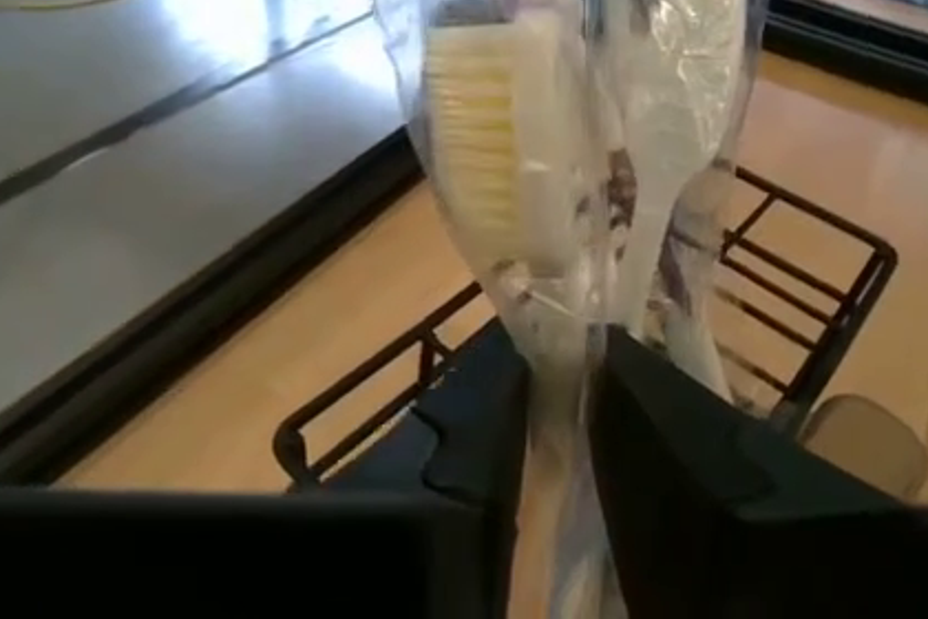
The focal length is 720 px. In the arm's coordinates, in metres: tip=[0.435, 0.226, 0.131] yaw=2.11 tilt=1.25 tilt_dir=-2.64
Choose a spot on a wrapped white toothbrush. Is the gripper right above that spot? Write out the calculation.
Wrapped white toothbrush: at (489, 133)
Where the gripper would land: (552, 352)
Gap right in the image ≈ -0.014 m
Gap up in the image ≈ 0.012 m
Image right, in the arm's axes = (cos(yaw), sin(yaw)) = (cos(2.11), sin(2.11)) = (-0.513, 0.858)
Image up, in the arm's axes = (-sin(yaw), cos(yaw)) = (-0.858, -0.513)
Move = gap right × image right + gap up × image up = -0.014 × (-0.513, 0.858) + 0.012 × (-0.858, -0.513) = (-0.003, -0.018) m
New position = tip + move = (0.435, 0.226) + (-0.003, -0.018) = (0.432, 0.208) m
Length of the move = √((-0.003)² + (-0.018)²) = 0.018 m
Lined up (within 0.02 m)? 0.018 < 0.02, so yes
